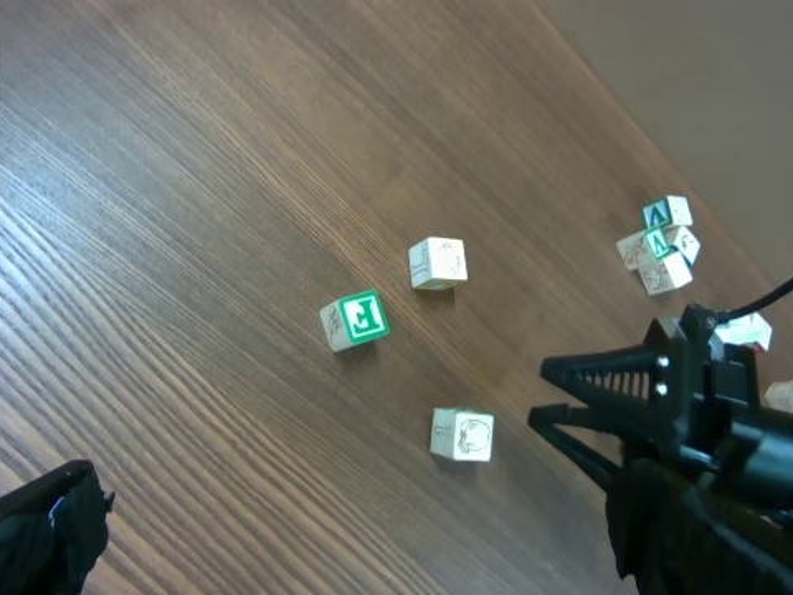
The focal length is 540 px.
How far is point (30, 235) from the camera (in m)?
0.292
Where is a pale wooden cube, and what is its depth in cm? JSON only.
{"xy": [666, 275], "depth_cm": 49.1}
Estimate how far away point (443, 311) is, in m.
0.400
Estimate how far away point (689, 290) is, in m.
0.537
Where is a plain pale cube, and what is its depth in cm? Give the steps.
Position in the image: (438, 253)
Endpoints: (410, 266), (464, 260)
Apparent size = sqrt((464 - 410)**2 + (266 - 260)**2) = 54 px
Real size ~ 3.9 cm
Distance = focal length * real size / apparent size = 540 * 3.9 / 54 = 39.0 cm
